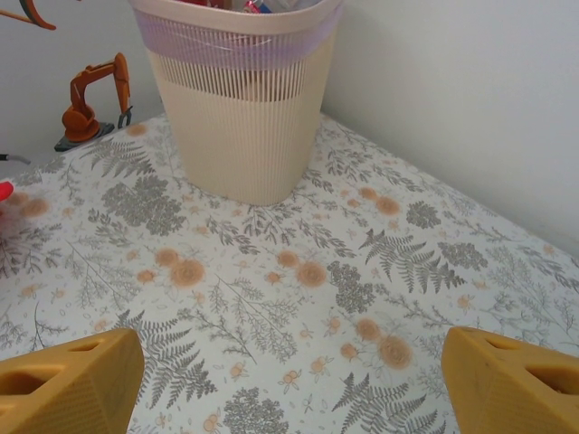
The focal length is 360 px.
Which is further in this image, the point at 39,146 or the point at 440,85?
the point at 39,146

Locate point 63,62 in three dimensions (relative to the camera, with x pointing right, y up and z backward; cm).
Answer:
(-40.9, 27.7, -63.7)

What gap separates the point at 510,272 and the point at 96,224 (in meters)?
0.63

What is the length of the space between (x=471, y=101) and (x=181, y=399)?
0.62 metres

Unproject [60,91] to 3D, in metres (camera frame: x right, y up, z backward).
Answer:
(-0.430, 0.232, -0.659)

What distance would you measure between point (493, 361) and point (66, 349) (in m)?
0.09

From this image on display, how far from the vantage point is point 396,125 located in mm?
727

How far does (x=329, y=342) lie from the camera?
1.446ft

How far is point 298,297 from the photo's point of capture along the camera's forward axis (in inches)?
18.89

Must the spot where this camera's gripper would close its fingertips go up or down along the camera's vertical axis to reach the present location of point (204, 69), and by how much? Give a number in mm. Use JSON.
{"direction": "up", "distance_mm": 206}

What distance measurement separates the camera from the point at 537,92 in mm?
524

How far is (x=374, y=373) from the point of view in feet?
1.37

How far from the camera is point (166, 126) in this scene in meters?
0.72

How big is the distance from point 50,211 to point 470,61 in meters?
0.71

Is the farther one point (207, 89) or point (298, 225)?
point (298, 225)

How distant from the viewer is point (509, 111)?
0.56 m

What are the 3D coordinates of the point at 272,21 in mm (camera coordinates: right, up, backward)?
(-18, 196, -356)

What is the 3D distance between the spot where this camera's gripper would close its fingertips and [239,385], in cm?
35.0

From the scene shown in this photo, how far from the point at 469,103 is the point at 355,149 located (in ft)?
0.70

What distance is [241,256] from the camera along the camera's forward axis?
51.9cm

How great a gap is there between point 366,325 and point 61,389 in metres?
0.43

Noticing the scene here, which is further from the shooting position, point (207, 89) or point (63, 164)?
point (63, 164)

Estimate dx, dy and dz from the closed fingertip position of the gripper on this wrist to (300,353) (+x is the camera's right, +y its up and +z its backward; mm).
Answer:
(12, -131, -336)

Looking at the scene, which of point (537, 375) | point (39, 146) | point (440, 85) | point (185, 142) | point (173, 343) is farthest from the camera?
point (39, 146)

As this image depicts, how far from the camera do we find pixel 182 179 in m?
0.62

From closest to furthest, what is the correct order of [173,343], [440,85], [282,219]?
1. [173,343]
2. [282,219]
3. [440,85]

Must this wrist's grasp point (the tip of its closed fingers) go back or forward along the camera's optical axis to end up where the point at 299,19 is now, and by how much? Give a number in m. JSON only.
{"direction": "forward", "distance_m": 0.273}
